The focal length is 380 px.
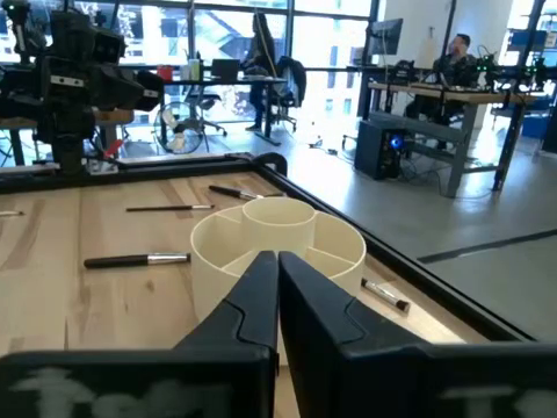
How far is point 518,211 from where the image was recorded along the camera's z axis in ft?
9.970

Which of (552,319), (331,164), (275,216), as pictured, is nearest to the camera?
(275,216)

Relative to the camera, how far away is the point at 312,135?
478.5 centimetres

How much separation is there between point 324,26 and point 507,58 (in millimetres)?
2127

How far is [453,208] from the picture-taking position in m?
3.041

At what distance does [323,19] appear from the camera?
487.2 centimetres

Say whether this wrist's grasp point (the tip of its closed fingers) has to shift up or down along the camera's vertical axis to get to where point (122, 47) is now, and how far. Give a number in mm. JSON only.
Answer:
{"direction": "up", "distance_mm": 260}

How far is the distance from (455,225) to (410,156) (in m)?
1.210

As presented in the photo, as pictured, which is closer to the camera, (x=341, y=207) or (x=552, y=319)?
(x=552, y=319)

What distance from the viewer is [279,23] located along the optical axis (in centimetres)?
479.5

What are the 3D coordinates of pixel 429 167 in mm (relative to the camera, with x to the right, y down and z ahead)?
(1439, -396, 3727)

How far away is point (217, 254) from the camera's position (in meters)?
0.368

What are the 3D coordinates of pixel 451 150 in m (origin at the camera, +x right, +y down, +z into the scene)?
(1.623, -0.554, 3.677)

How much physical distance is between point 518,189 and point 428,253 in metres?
1.816

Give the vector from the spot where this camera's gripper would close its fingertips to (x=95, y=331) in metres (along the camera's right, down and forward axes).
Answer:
(-0.169, 0.095, 0.223)

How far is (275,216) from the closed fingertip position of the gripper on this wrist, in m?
0.235

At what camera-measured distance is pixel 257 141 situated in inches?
178.78

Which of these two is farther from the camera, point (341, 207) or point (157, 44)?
point (157, 44)

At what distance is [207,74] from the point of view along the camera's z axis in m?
3.971

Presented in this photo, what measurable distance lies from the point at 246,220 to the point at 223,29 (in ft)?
15.805

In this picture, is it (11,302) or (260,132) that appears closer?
(11,302)

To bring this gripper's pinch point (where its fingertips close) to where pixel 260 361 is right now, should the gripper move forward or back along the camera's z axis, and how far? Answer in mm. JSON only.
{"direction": "back", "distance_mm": 74}

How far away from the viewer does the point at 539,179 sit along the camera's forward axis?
3897 millimetres

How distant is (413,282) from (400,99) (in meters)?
3.862

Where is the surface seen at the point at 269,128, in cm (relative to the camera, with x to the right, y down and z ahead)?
(-12.1, -103.1, 482.4)

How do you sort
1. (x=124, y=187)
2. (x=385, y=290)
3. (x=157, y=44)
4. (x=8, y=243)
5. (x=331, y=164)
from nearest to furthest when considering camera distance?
(x=385, y=290)
(x=8, y=243)
(x=124, y=187)
(x=331, y=164)
(x=157, y=44)

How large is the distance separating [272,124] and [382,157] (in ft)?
6.504
